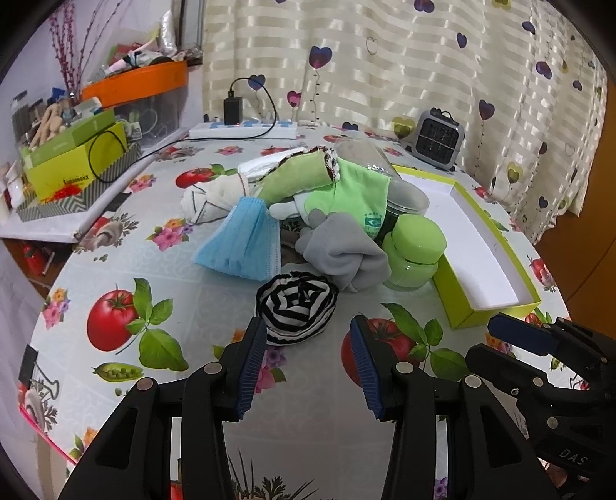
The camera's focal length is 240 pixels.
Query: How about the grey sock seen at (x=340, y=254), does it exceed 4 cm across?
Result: yes
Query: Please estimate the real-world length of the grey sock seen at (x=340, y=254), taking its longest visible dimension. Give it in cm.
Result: 9.0 cm
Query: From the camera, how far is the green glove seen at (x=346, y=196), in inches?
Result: 9.7 in
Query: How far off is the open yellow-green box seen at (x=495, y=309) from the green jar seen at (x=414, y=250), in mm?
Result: 109 mm
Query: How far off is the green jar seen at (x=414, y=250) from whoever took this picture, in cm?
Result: 18.4 cm
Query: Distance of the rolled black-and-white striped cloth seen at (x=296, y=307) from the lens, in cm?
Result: 17.5 cm
